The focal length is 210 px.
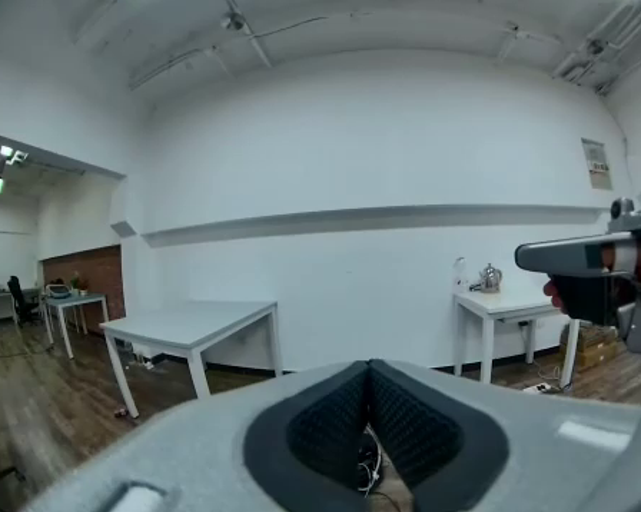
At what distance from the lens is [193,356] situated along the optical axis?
1.02 m

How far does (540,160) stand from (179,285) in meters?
3.79

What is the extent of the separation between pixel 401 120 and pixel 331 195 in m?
0.86

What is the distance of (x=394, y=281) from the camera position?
1698 millimetres

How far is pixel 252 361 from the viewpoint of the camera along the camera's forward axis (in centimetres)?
205.4

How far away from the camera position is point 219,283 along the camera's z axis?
2.12m

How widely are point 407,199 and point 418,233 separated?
1.031 ft

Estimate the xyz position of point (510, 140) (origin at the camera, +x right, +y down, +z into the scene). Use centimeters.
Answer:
(157.5, -103.3, 128.3)

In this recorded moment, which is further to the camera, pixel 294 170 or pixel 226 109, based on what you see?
pixel 226 109

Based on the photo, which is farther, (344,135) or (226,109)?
(226,109)

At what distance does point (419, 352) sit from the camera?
1.65 meters

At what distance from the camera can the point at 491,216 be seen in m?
1.48

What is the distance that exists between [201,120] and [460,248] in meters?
2.84

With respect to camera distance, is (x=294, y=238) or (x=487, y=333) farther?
(x=294, y=238)

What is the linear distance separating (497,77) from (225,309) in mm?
3248

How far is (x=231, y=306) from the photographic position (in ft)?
6.04

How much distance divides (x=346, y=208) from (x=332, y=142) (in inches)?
22.65

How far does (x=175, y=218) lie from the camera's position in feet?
6.84

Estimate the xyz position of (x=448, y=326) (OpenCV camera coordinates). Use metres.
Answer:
(1.072, 0.619, 1.580)

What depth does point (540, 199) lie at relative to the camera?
1228mm

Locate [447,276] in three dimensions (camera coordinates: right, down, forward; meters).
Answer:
(1.038, 0.174, 1.581)
